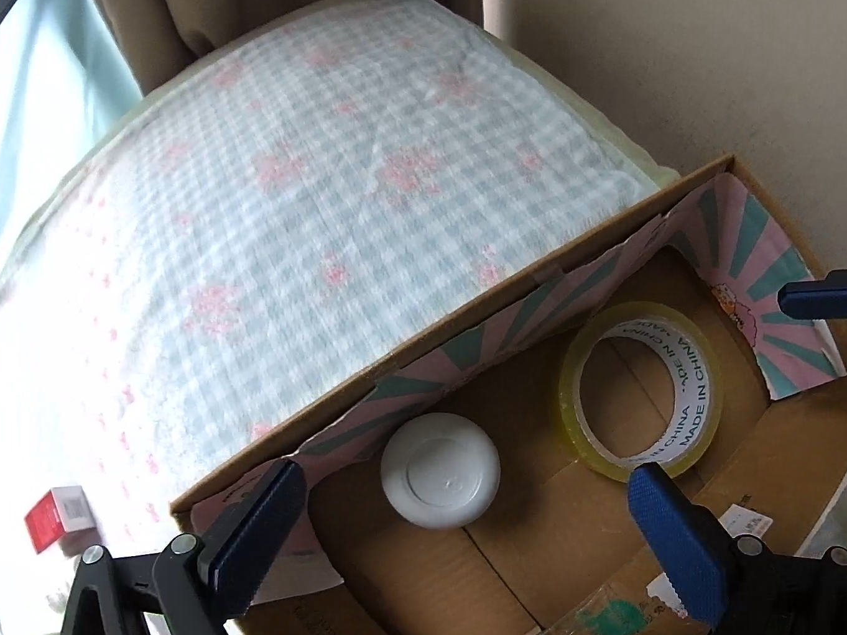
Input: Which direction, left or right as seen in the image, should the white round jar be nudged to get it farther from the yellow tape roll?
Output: left
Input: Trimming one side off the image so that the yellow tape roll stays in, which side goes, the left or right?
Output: left
